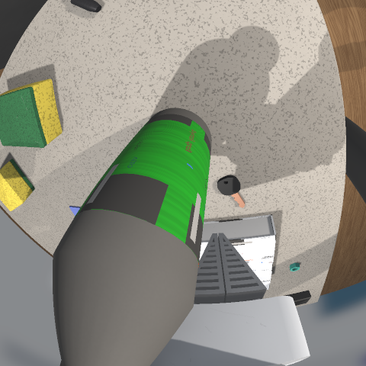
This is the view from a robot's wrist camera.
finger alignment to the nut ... 5.5 inches to the right, 5.3 inches down.
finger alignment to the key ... 0.6 inches to the right, 0.9 inches up.
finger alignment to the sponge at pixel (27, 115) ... 6.5 inches to the left, 4.3 inches up.
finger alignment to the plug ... 3.7 inches to the left, 7.3 inches up.
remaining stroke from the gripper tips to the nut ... 2.3 inches.
